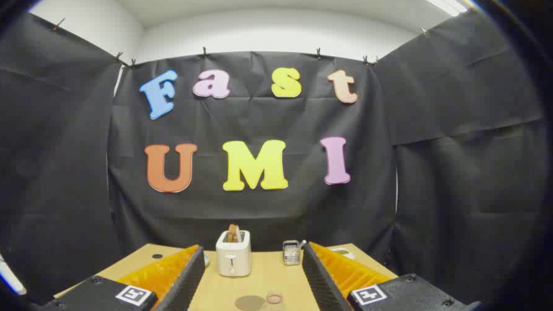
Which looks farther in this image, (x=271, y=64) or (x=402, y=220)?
(x=271, y=64)

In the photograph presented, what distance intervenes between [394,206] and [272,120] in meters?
0.977

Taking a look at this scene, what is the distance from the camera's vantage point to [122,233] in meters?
0.894

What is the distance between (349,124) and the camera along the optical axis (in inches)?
45.41

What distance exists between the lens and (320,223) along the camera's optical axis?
1.033 meters

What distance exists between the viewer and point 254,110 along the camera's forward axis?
1.136 meters

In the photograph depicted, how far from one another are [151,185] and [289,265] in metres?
0.884

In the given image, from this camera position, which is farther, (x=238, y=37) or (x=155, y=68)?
(x=238, y=37)

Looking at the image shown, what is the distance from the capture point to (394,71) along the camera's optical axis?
1.090 meters

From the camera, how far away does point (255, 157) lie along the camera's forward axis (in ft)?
3.533

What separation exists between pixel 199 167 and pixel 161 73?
84.1cm

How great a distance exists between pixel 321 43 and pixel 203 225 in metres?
1.678

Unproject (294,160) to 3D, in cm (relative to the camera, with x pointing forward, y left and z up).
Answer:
(109.3, -10.1, -2.8)

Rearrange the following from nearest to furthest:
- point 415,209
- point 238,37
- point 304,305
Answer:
point 304,305 → point 415,209 → point 238,37

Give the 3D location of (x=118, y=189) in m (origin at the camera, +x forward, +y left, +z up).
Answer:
(0.946, 0.959, -0.227)

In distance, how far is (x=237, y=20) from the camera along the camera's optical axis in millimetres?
1371

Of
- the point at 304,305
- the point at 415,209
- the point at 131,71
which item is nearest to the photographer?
the point at 304,305

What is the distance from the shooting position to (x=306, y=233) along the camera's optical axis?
1.014 meters

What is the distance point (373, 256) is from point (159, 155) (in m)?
1.499

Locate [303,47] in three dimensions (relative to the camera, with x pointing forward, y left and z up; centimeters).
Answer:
(131.7, -22.2, 92.9)

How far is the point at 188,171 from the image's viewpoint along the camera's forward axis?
1.025 meters

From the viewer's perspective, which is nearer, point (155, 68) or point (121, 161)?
point (121, 161)

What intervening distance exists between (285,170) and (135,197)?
0.894m
